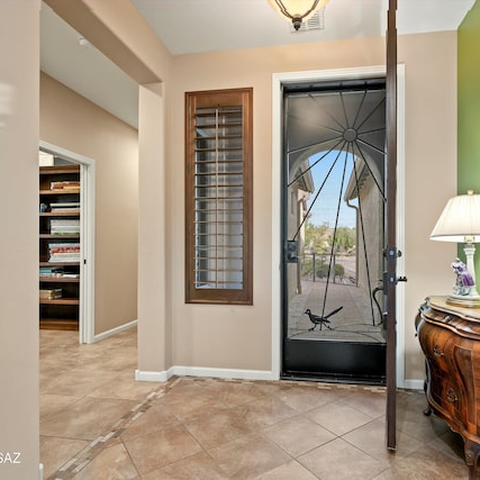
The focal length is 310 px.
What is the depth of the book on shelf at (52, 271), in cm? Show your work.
Edges: (39, 271), (64, 272)
True size ≈ 36.0 cm
Size in pixels = √((64 − 39)² + (272 − 271)²) = 25 px
Distance = focal length × true size ÷ size in pixels = 310 × 36.0 ÷ 25 = 446.4 cm
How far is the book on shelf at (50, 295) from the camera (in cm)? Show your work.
Edges: (39, 294), (61, 294)
True size ≈ 31.1 cm
Size in pixels = 61 − 39 = 22 px
Distance = focal length × true size ÷ size in pixels = 310 × 31.1 ÷ 22 = 438.2 cm
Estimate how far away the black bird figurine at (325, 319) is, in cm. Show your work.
Edges: (304, 312), (342, 309)
True size ≈ 34.3 cm
Size in pixels = √((342 − 304)² + (312 − 309)²) = 38 px
Distance = focal length × true size ÷ size in pixels = 310 × 34.3 ÷ 38 = 279.8 cm
